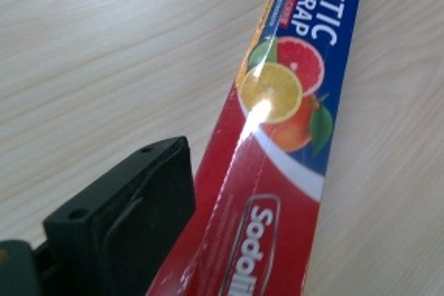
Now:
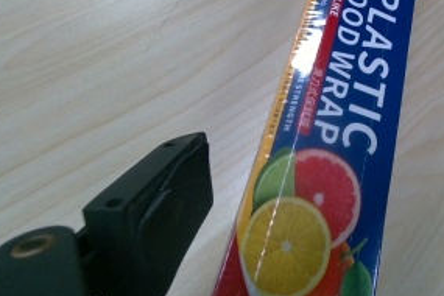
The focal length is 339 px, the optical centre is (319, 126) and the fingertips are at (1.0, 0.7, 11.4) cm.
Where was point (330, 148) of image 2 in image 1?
[302, 37]
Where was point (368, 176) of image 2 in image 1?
[330, 58]
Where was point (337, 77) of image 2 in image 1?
out of view
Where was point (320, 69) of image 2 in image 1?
out of view
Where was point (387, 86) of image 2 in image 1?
[345, 6]
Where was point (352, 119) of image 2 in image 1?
[318, 22]
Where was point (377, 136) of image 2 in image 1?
[337, 34]
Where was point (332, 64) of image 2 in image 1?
out of view
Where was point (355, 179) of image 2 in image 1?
[321, 58]
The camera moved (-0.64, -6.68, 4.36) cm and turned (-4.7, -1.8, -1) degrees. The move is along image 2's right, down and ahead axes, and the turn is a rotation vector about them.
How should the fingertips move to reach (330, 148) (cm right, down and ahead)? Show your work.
Same point in image 1: (302, 37)
Lens distortion: small
With the camera's turn undone = (302, 37) rotated by (4.7, 1.8, 1) degrees = (314, 6)
Disparity in y = 6 - 148 = -142 px
Pixels from centre = 6 - 126 = -120 px
Depth = (focal length * move down - pixels from centre * move ahead) / disparity = (339 * (-6.68) - (-120) * 4.36) / (-142) = (-2264.52 - (-523.2)) / (-142) = -1741.32 / (-142) = 12.3 cm
Right of the camera = (x - centre x) * depth / focal length = (330 - 319) * 12.3 / 339 = 0.4 cm
Down from the camera = (y - centre y) * depth / focal length = (148 - 126) * 12.3 / 339 = 0.8 cm
Offset = (right, down, depth) - fingertips = (0.4, 0.8, 12.3) - (1.0, 0.7, 11.4) = (-0.6, 0.1, 0.9) cm
Between the fingers? maybe
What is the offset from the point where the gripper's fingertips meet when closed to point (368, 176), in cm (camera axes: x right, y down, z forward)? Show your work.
Same point in image 1: (330, 58)
Lens distortion: small
With the camera's turn undone = (330, 58) rotated by (4.7, 1.8, 1) degrees = (342, 29)
Disparity in y = 29 - 176 = -147 px
Pixels from centre = 29 - 126 = -97 px
Depth = (focal length * move down - pixels from centre * move ahead) / disparity = (339 * (-6.68) - (-97) * 4.36) / (-147) = (-2264.52 - (-422.92)) / (-147) = -1841.6 / (-147) = 12.5 cm
Right of the camera = (x - centre x) * depth / focal length = (368 - 319) * 12.5 / 339 = 1.8 cm
Down from the camera = (y - centre y) * depth / focal length = (176 - 126) * 12.5 / 339 = 1.8 cm
Offset = (right, down, depth) - fingertips = (1.8, 1.8, 12.5) - (1.0, 0.7, 11.4) = (0.8, 1.1, 1.1) cm
Between the fingers? maybe
